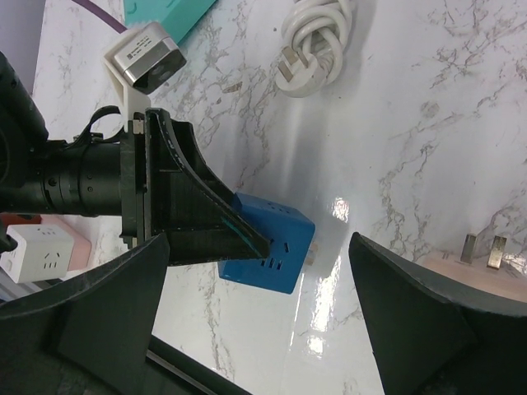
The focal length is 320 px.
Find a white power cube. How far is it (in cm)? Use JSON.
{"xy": [41, 257], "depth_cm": 40.8}
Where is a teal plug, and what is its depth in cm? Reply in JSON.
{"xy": [176, 16], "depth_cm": 34.4}
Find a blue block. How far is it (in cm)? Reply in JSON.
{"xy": [282, 224], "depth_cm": 22.9}
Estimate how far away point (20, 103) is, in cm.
19.0
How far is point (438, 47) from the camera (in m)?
0.241
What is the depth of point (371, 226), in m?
0.260
